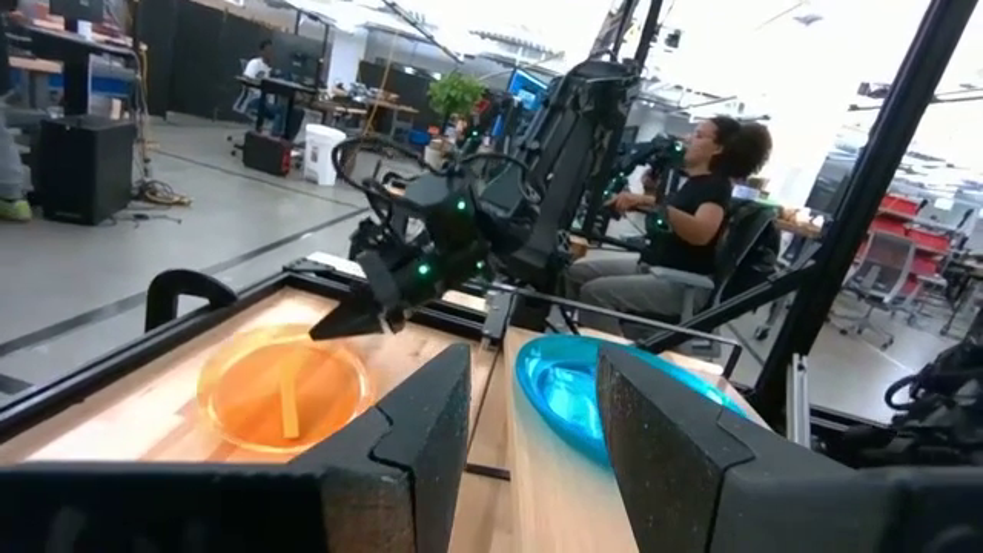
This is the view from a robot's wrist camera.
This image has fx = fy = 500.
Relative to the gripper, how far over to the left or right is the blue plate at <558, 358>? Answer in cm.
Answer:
right: 3.5 centimetres
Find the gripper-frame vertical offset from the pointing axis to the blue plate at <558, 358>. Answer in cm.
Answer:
down: 11.9 centimetres
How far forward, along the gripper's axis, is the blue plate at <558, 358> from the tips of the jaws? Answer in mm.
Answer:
approx. 220 millimetres
